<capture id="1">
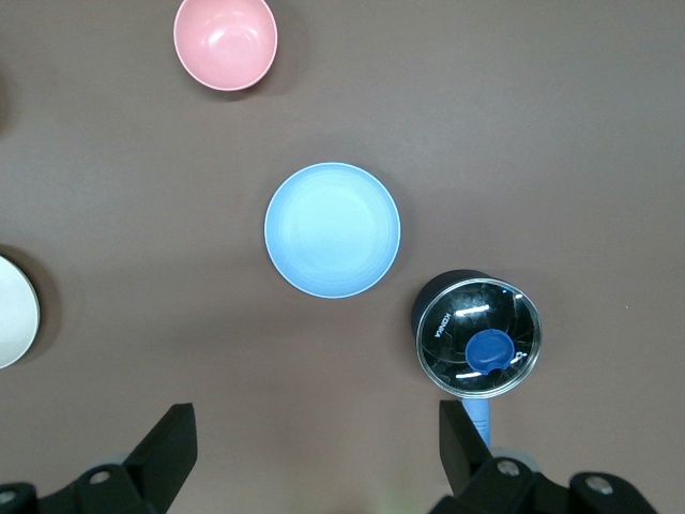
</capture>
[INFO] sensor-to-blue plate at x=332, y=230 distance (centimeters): 62
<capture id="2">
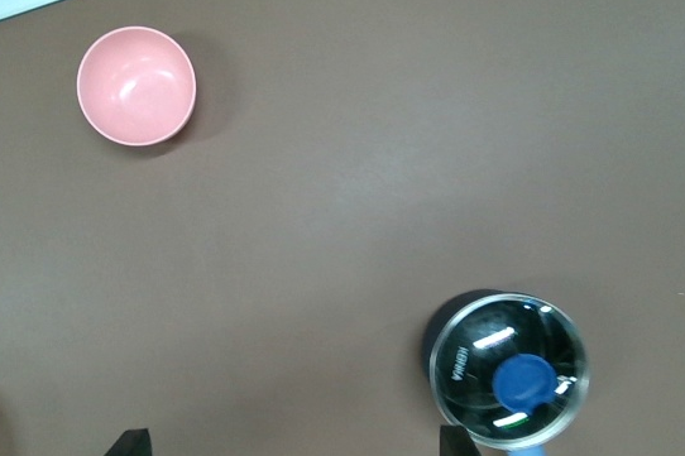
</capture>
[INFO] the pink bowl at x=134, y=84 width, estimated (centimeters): 14
